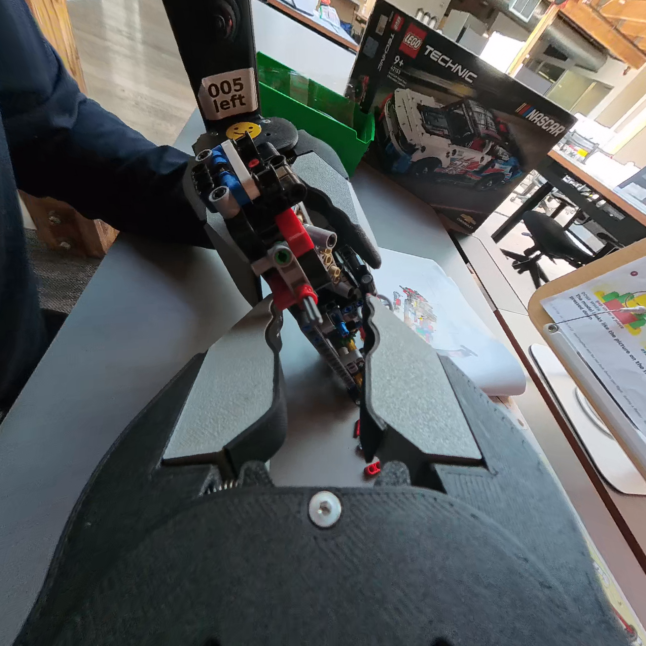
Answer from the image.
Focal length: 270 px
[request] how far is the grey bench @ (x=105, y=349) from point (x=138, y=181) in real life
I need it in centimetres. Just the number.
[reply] 17.2
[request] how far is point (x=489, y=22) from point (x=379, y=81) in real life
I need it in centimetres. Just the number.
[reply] 703.5
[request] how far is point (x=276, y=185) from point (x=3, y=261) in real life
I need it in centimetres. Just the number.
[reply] 24.2
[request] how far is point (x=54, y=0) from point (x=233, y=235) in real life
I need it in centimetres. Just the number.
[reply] 103.9
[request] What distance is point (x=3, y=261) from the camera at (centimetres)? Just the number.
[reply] 20.1
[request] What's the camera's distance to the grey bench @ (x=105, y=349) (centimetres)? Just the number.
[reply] 22.4
